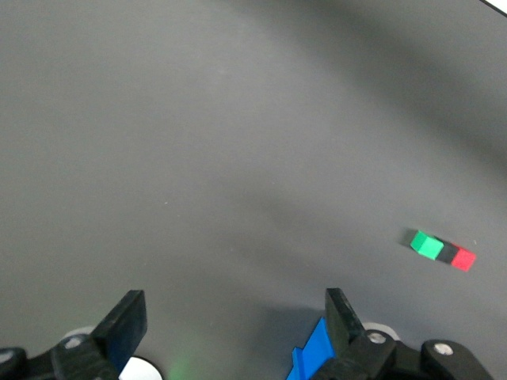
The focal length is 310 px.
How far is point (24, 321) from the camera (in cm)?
68.3
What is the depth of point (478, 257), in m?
0.62
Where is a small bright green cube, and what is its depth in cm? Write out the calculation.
Position in the image: (425, 245)
Edge pixels: (422, 255), (431, 236)
Span in the image = √((431 - 422)² + (255 - 236)²) = 21 px
Physical span ≈ 4.0 cm
Depth = focal length · physical span / span in the image = 310 · 4.0 / 21 = 59.0 cm
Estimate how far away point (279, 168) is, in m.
0.58
